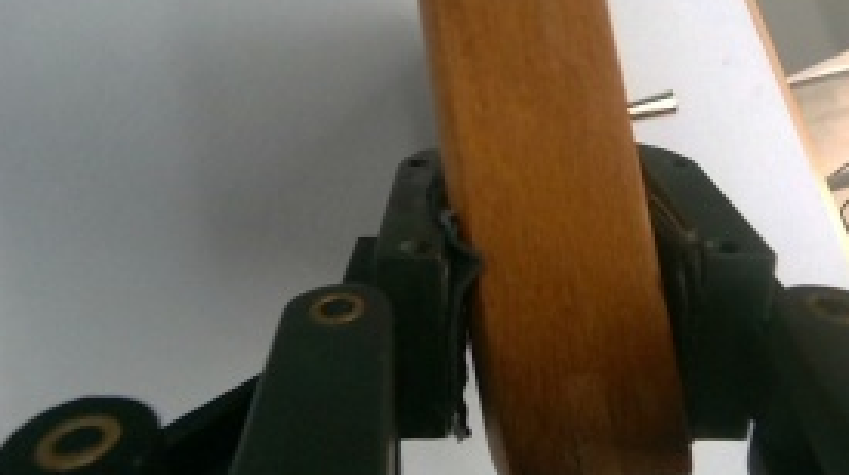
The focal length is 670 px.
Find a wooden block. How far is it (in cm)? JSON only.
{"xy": [560, 303], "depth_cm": 8.1}
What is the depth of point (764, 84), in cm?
40.7
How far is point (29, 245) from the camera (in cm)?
15.3
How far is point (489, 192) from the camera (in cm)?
8.3
